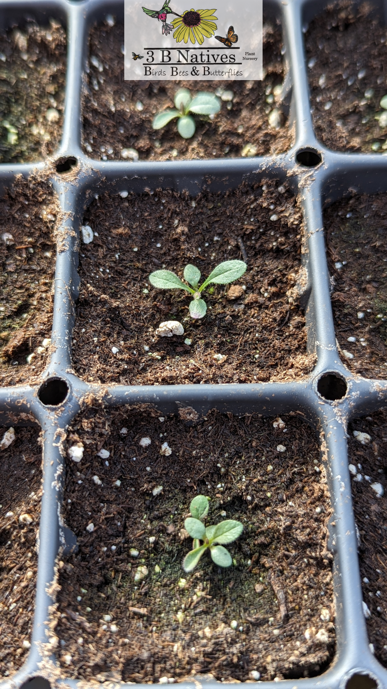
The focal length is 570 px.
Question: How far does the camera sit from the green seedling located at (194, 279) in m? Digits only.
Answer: 0.124

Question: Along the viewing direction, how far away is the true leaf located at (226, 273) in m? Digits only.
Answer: 0.123

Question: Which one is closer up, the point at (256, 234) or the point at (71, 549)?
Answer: point at (71, 549)

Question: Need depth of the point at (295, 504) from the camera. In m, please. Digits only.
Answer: 0.112

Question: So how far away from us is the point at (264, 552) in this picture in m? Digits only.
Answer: 0.111

